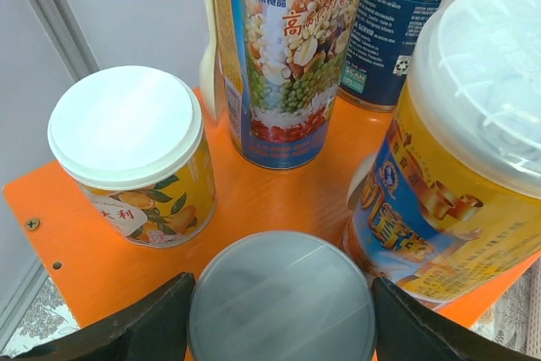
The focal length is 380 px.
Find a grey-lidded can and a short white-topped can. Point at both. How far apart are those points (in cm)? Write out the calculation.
Grey-lidded can: at (282, 329), depth ≈ 13.1 cm
Short white-topped can: at (126, 133), depth ≈ 16.1 cm
Difference in the image plane ≈ 10.2 cm
Depth difference = 16.1 - 13.1 = 3.0 cm
Straight-line distance = √(difference in the image plane² + depth difference²) = √(10.2² + 3.0²) = 10.6 cm
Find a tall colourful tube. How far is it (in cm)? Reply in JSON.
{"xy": [282, 84], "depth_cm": 18.0}
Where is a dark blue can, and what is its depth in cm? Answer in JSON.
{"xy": [394, 46], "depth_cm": 22.4}
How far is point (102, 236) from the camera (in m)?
0.219
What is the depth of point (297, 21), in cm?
15.2
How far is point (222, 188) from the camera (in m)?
0.239
